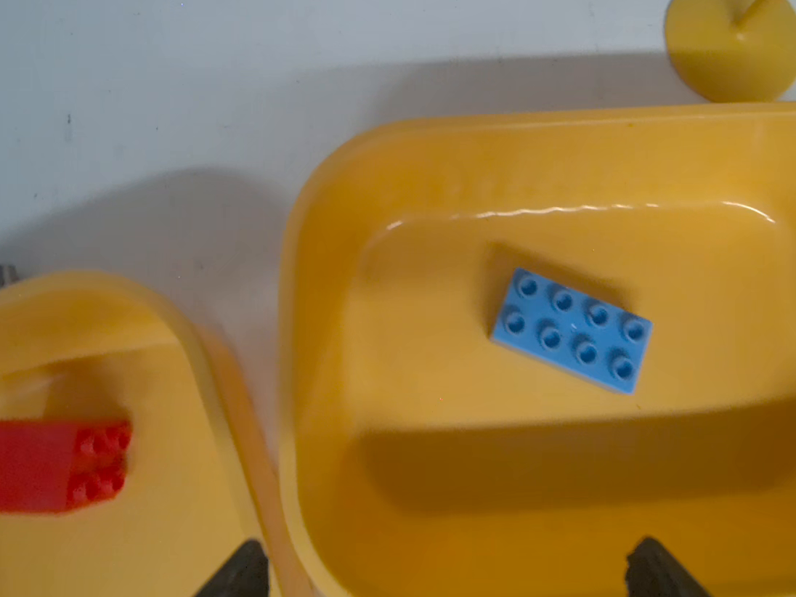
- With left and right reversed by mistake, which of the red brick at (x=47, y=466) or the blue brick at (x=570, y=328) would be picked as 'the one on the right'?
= the red brick
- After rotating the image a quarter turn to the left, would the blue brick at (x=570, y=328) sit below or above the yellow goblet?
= below
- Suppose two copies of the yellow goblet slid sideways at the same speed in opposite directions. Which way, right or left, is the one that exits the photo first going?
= right
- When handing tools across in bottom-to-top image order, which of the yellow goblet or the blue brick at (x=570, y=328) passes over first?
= the blue brick
